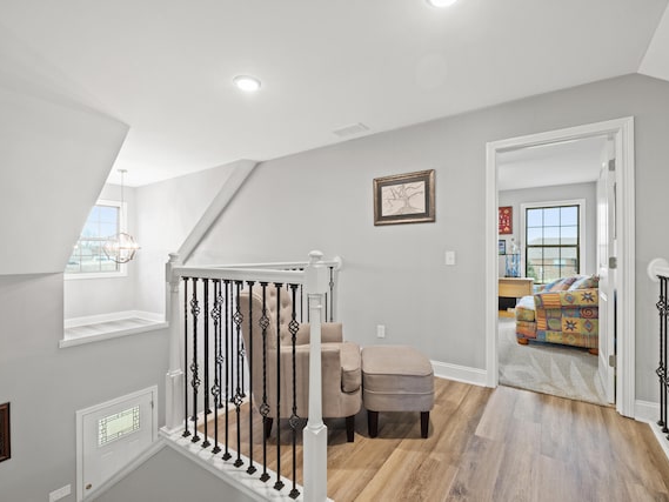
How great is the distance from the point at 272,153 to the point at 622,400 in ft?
13.4

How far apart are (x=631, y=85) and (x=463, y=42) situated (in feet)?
4.22

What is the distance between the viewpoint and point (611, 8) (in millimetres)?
1688

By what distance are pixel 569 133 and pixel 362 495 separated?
2.74 m

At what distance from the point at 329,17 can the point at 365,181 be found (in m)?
1.88

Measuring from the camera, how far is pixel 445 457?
188 cm

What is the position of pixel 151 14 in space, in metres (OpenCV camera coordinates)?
(-0.97, -1.25, 1.83)

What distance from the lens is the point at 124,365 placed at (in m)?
4.50

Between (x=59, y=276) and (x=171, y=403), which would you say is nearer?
(x=171, y=403)

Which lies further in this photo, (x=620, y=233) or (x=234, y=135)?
(x=234, y=135)

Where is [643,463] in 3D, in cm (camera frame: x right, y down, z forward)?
(167, 115, 177)

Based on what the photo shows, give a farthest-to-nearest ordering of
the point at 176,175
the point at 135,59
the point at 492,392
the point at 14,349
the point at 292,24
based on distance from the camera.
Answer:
the point at 176,175, the point at 14,349, the point at 492,392, the point at 135,59, the point at 292,24

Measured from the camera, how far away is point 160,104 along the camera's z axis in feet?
9.52

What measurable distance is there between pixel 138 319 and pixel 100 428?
2.51m

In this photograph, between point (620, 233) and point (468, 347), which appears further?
point (468, 347)

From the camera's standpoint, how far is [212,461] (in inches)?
78.2

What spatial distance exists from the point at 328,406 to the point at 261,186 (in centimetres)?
334

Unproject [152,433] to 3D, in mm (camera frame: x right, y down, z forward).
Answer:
(-2617, 2627, 4980)

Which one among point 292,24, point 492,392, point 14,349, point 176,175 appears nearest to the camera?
point 292,24

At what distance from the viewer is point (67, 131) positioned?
2.95 meters

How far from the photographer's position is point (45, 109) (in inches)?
107

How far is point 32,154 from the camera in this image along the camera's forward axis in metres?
2.90

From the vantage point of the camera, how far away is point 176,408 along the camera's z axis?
2.31 metres
